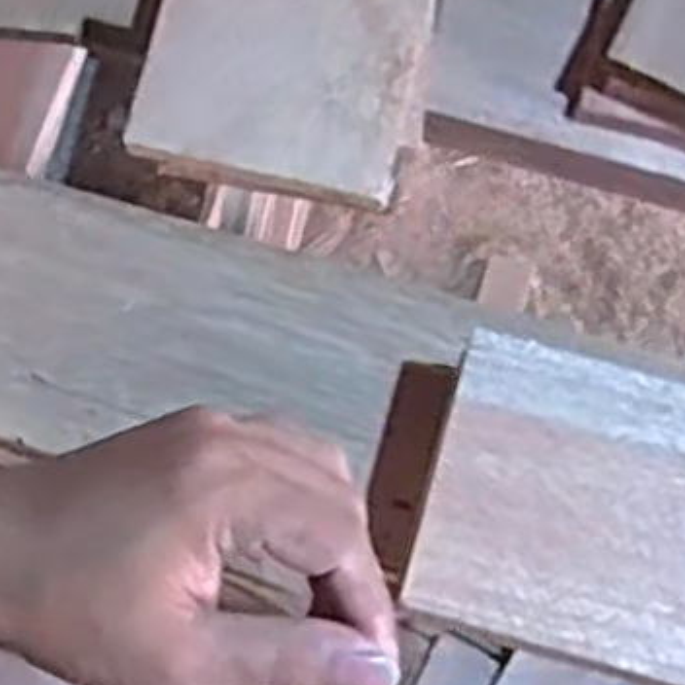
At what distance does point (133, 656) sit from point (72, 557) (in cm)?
3.4

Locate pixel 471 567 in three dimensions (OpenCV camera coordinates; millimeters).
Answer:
(47, 83, 475)

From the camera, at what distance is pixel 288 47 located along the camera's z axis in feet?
1.811

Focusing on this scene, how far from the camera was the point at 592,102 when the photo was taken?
57.1cm

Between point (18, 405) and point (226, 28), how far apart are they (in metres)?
0.182

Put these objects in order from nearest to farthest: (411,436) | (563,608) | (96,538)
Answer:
1. (96,538)
2. (563,608)
3. (411,436)

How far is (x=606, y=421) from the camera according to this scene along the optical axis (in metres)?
0.490

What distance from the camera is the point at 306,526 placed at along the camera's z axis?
37.6cm

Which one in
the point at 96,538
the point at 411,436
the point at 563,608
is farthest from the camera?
the point at 411,436

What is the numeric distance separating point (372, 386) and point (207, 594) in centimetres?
17.5

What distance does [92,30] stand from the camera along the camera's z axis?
0.592m

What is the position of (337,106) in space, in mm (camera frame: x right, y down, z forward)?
(-2, -97, 545)

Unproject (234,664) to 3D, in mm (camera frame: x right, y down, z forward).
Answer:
(-32, 95, 376)

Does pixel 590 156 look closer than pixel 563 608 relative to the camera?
No

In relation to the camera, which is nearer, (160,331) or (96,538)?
(96,538)

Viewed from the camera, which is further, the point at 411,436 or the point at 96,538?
the point at 411,436

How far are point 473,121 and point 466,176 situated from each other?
0.806 m

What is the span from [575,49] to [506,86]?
0.034 metres

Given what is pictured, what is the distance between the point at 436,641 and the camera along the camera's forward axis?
1248 mm

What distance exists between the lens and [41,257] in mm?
547

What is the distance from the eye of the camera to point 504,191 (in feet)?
4.526

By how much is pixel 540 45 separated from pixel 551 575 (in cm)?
25.0

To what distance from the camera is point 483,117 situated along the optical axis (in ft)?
1.918
